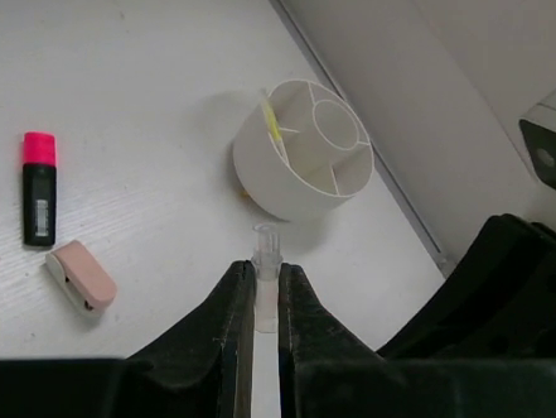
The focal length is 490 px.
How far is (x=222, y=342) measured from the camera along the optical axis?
86 mm

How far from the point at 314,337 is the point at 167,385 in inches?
1.92

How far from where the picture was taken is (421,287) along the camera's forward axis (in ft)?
2.224

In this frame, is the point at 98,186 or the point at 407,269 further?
the point at 407,269

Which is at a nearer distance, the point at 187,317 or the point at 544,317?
the point at 187,317

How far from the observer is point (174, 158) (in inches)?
21.24

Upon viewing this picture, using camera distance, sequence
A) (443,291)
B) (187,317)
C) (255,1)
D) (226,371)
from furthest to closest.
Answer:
(255,1) → (443,291) → (187,317) → (226,371)

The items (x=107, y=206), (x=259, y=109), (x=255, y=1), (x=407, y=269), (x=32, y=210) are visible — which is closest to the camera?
(x=32, y=210)

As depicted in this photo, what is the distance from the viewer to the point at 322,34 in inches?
32.09

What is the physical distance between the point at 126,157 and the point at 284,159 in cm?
16.1

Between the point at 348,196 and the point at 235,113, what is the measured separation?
0.193 m

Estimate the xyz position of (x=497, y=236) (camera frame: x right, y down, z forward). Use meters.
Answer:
(0.097, 0.012, 0.215)

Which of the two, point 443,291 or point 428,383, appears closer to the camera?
point 428,383

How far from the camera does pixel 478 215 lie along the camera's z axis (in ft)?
2.425

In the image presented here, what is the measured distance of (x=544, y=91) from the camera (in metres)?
0.633

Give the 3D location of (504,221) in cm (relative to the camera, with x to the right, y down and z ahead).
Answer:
(10.1, 0.6, 21.5)

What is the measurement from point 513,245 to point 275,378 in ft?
1.116

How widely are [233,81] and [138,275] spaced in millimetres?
298

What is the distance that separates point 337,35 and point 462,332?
678 mm

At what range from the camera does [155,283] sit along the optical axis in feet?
1.532

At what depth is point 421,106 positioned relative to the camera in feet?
2.449

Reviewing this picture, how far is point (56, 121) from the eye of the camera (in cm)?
48.0

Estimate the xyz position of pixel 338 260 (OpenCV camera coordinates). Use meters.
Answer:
(0.075, 0.064, 0.611)
